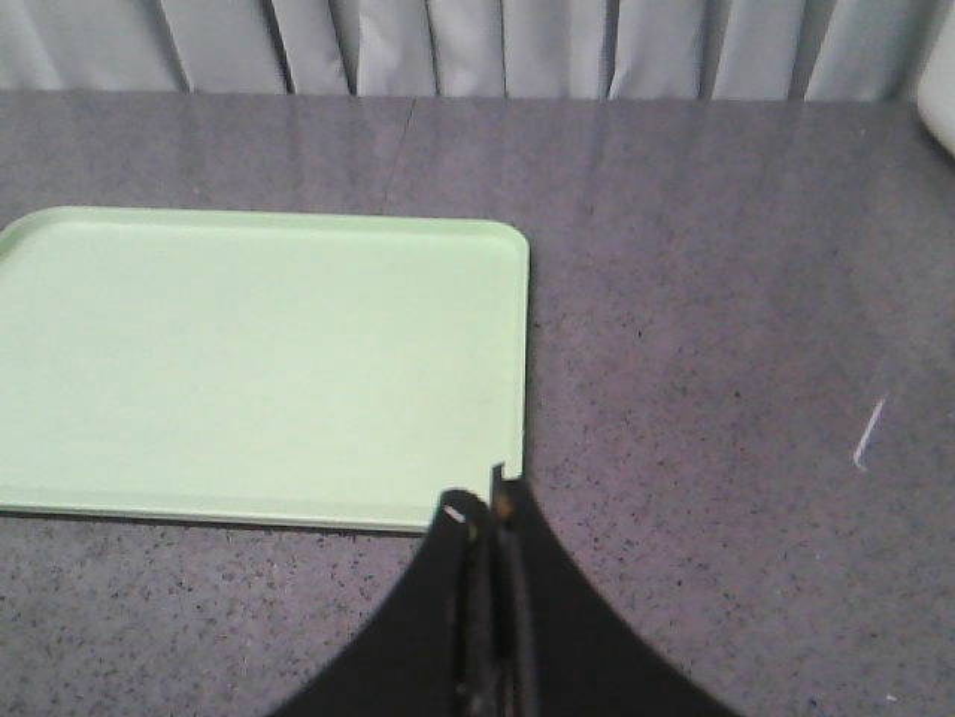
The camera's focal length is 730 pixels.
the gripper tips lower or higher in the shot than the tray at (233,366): lower
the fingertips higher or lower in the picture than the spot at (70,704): higher
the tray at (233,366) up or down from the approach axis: down
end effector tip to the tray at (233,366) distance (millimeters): 345
